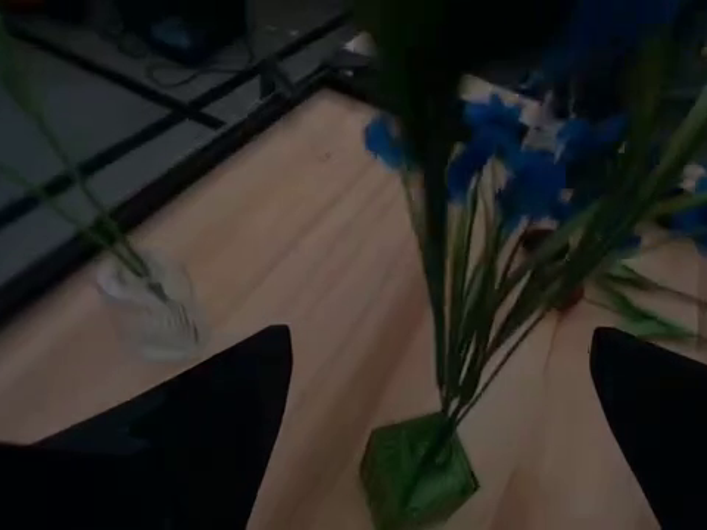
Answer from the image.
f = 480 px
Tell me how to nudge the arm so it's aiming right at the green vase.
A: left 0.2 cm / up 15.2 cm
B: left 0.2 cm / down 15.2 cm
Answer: B: left 0.2 cm / down 15.2 cm
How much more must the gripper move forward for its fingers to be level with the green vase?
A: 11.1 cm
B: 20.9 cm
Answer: A: 11.1 cm
